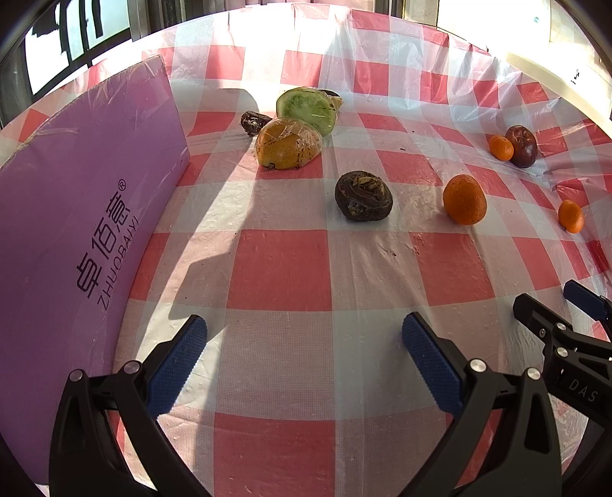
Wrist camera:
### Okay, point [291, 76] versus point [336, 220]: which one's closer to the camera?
point [336, 220]

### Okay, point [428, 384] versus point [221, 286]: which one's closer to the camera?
point [428, 384]

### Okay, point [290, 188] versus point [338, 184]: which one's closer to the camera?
point [338, 184]

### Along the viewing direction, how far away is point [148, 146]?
approximately 12.9 cm

